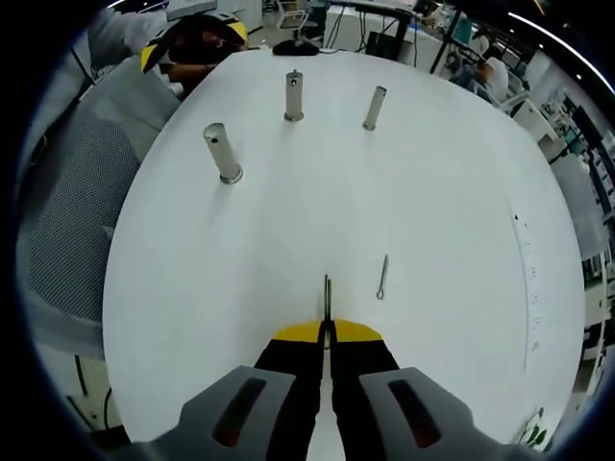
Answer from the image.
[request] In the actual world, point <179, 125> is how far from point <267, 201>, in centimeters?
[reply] 21.8 cm
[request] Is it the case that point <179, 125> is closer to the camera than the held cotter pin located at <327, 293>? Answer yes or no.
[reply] no
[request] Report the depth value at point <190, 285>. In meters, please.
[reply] 0.149 m
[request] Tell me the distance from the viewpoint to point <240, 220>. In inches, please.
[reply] 6.9 in
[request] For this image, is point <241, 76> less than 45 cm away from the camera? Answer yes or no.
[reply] yes
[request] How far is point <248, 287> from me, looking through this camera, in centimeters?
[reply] 15.4 cm
